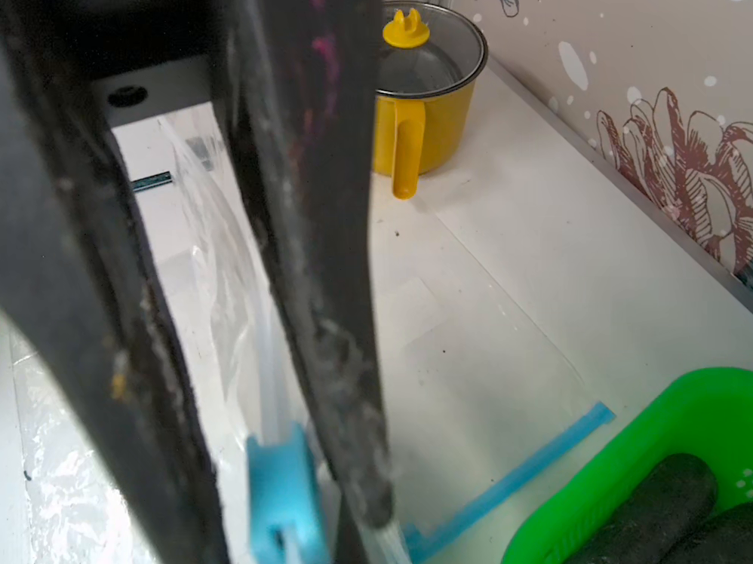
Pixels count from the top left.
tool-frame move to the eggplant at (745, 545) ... 28.1 centimetres right / 24.2 centimetres down / 14.9 centimetres forward
